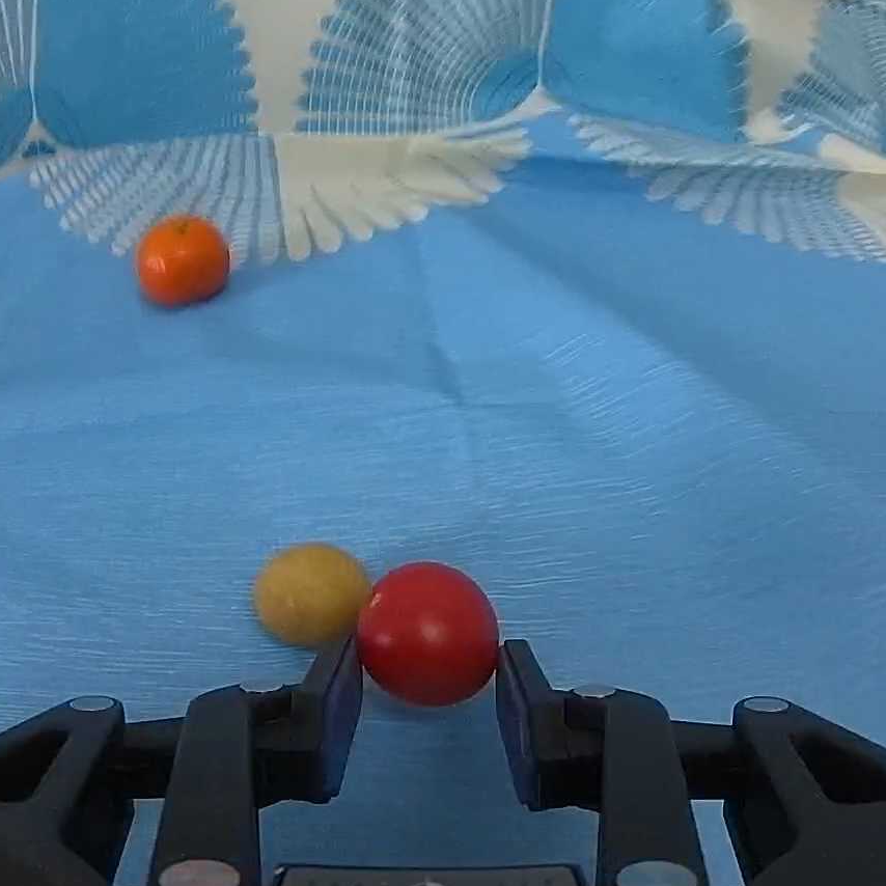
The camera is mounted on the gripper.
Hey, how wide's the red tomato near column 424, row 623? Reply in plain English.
To fit around the red tomato near column 424, row 623, the fingers should spread 0.024 metres.
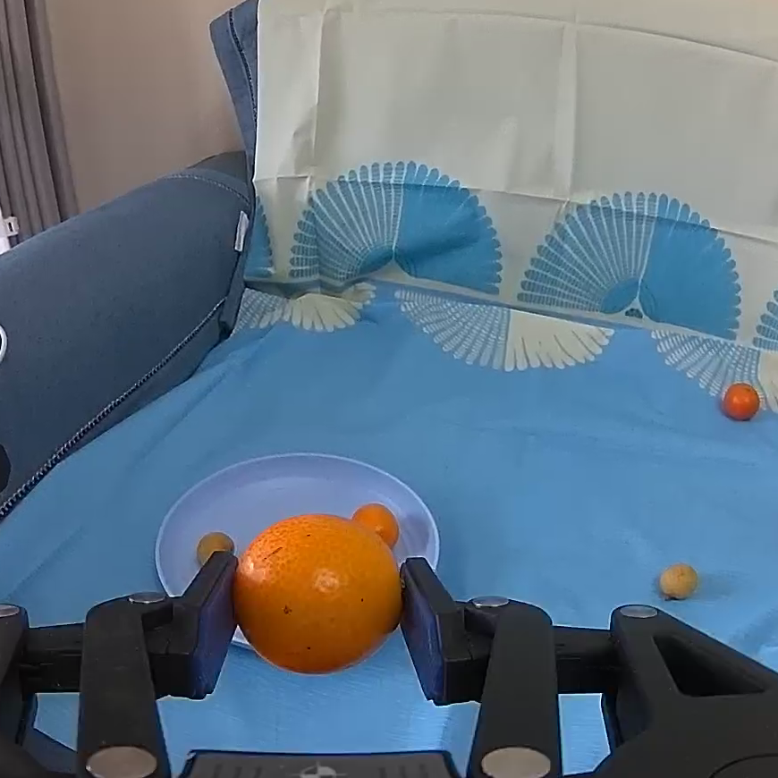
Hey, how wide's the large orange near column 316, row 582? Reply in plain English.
To fit around the large orange near column 316, row 582, the fingers should spread 0.031 metres.
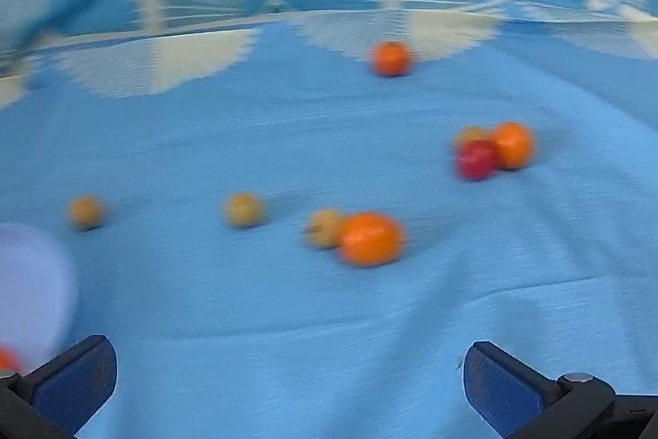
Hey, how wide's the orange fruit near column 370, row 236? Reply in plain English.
To fit around the orange fruit near column 370, row 236, the fingers should spread 0.040 metres.
